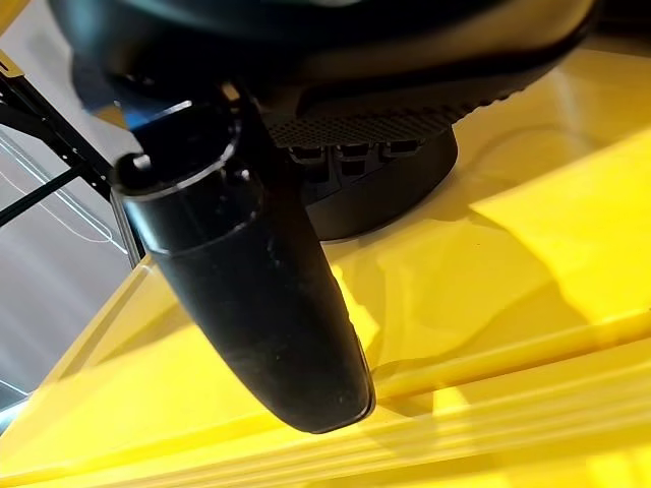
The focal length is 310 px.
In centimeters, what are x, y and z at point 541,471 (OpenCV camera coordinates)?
(8.3, 8.3, 11.5)

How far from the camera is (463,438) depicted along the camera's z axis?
0.119 m

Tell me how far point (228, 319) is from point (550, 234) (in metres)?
0.138

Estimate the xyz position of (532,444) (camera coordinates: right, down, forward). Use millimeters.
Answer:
(81, 74, 117)

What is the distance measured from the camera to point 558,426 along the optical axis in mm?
114

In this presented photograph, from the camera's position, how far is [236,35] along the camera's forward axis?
0.045 metres

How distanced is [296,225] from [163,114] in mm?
30

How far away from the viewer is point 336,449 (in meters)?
0.117

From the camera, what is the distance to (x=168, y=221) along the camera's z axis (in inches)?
2.15

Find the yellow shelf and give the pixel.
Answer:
(529, 254)

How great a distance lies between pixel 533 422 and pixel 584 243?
73 mm

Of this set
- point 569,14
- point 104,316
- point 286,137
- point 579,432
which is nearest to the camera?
point 569,14

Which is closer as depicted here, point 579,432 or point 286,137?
point 286,137

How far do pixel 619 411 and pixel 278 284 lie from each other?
0.436 feet

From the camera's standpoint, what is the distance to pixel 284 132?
0.225 feet

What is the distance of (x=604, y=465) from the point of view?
10.7cm

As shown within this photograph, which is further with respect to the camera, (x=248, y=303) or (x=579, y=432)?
(x=579, y=432)

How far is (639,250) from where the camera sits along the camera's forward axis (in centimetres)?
11.0
